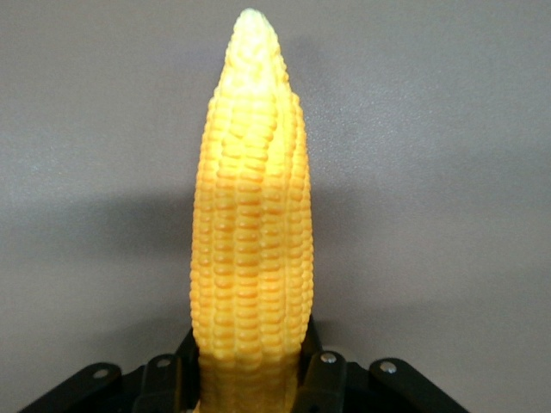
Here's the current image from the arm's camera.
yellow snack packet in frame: No
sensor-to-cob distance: 11.4 cm
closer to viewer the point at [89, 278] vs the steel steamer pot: Not in view
